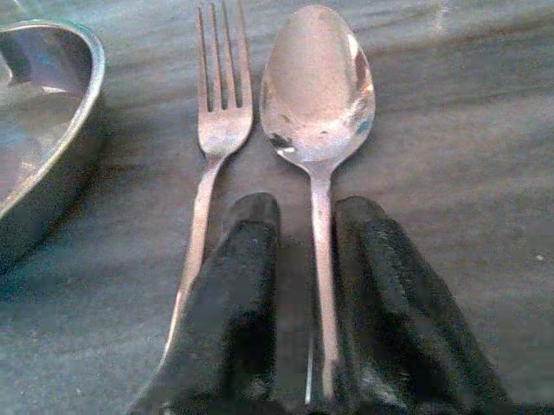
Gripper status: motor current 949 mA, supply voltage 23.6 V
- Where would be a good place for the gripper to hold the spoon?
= By its thin handle, gently.
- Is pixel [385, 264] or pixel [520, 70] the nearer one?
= pixel [385, 264]
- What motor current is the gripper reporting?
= 949 mA
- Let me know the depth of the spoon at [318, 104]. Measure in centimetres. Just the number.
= 12.8
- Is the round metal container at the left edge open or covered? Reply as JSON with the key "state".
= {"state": "open"}
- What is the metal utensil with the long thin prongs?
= It is a fork.
